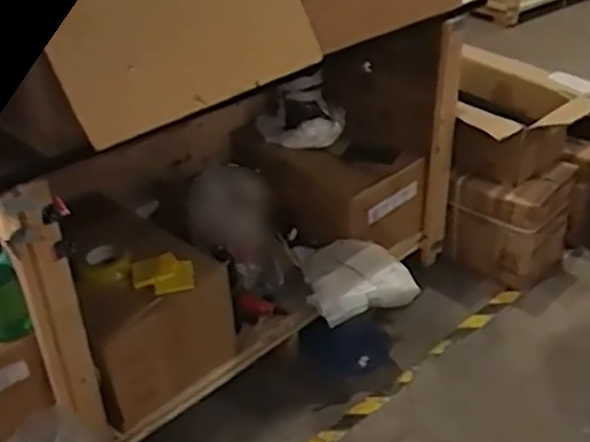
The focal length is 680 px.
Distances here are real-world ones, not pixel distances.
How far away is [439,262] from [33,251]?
60.14 inches

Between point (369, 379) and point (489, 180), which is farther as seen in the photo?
point (489, 180)

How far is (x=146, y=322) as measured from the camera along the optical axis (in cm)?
152.2

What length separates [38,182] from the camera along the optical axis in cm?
111.5

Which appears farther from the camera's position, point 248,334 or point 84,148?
point 248,334

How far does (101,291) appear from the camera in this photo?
147.8 centimetres

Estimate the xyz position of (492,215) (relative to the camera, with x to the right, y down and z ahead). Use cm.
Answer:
(64.6, -1.8, 223.5)

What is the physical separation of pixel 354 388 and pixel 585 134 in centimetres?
128.9

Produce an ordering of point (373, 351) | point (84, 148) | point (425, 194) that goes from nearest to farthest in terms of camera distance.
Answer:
point (84, 148)
point (373, 351)
point (425, 194)

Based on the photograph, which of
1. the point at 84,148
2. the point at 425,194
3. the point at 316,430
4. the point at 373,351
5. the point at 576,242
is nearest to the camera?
the point at 84,148

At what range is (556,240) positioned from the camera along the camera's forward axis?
2.338 m

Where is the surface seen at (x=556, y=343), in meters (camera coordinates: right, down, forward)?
(0.737, 0.345, 1.928)

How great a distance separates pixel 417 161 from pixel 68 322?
116.9cm

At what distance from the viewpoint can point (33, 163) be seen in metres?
1.104

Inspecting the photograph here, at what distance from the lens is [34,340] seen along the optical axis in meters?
1.270

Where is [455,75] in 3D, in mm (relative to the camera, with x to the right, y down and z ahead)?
(479, -435, 2028)

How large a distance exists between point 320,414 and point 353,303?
310mm

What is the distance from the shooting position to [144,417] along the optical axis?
1547 mm

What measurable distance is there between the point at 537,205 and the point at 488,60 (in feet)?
1.795

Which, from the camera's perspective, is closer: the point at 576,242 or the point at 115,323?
the point at 115,323

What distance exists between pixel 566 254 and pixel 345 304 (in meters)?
1.075

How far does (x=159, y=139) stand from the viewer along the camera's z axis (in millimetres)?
2043

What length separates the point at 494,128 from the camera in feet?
6.866
